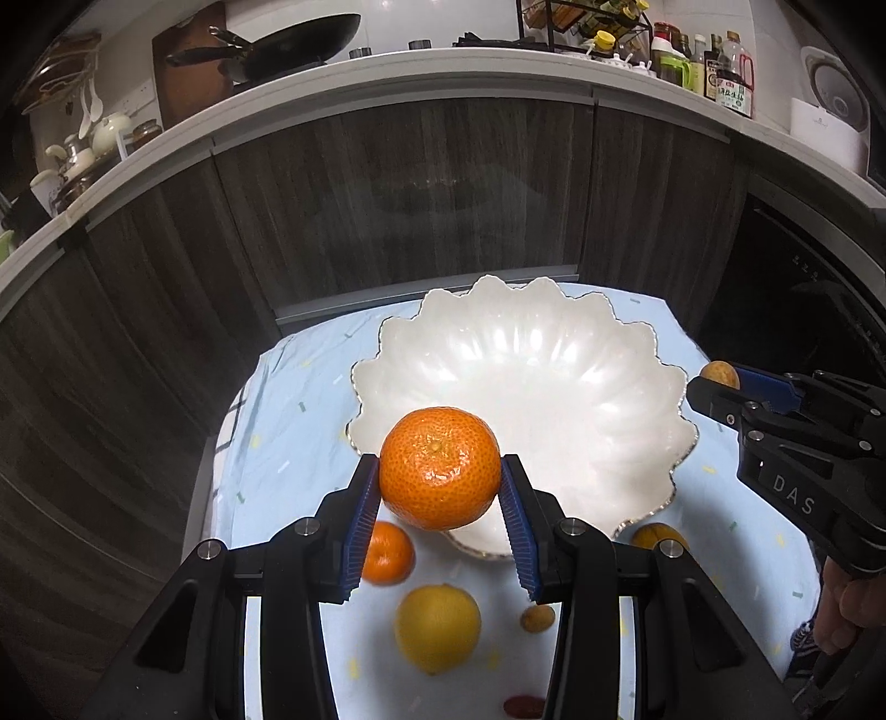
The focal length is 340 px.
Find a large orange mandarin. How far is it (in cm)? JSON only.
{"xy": [440, 467], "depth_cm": 10.3}
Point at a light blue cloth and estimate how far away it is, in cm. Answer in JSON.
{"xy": [288, 421], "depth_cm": 32.5}
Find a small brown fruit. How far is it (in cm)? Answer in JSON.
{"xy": [537, 617], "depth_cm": 17.9}
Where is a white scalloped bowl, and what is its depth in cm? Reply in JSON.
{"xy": [531, 354], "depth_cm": 35.2}
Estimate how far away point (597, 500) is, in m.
0.235
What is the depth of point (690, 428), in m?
0.208
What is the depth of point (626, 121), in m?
0.380
